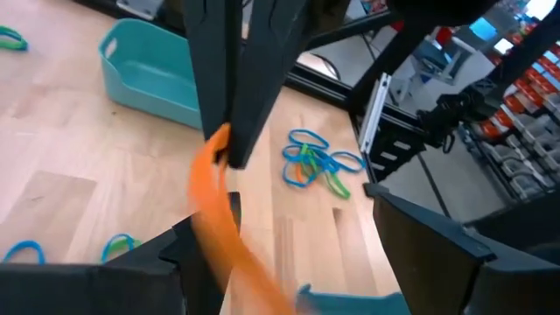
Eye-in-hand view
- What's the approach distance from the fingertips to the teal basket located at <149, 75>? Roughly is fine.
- Close to 12 inches.
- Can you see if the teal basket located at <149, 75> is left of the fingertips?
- Yes.
